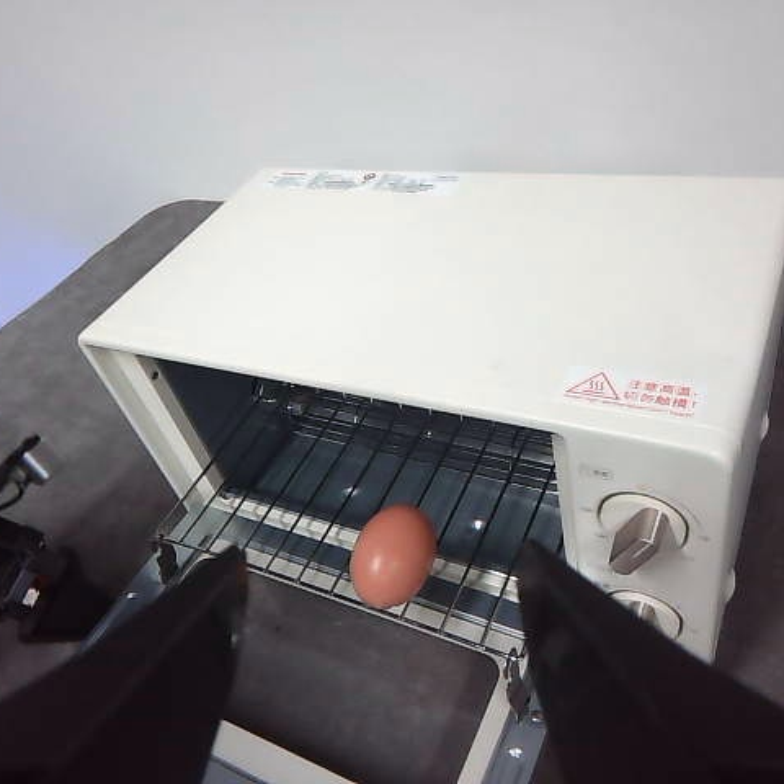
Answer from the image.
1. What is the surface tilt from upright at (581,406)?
90°
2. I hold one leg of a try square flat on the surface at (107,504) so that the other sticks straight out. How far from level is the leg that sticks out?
90°
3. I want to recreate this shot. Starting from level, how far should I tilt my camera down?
41°
